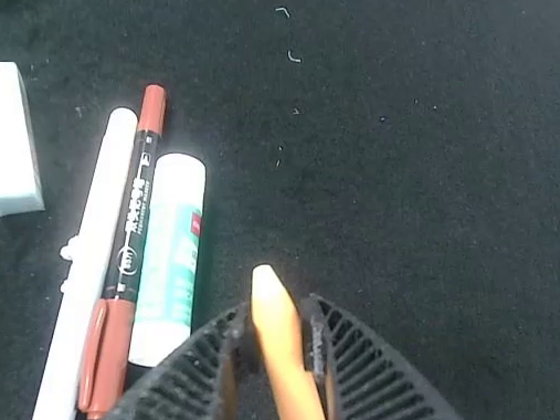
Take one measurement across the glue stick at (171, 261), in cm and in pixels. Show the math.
True size ≈ 1.8 cm
Edges: (143, 257), (196, 265)
Size in the image = √((196 - 143)² + (265 - 257)²) = 54 px
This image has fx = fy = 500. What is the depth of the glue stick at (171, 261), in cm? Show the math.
Distance = focal length · true size / size in the image = 500 · 1.8 / 54 = 16.7 cm
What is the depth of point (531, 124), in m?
0.287
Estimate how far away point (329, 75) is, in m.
0.262
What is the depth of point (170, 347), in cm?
16.7
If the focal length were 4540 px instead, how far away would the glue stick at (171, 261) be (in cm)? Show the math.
Distance = focal length · true size / size in the image = 4540 · 1.8 / 54 = 151.3 cm
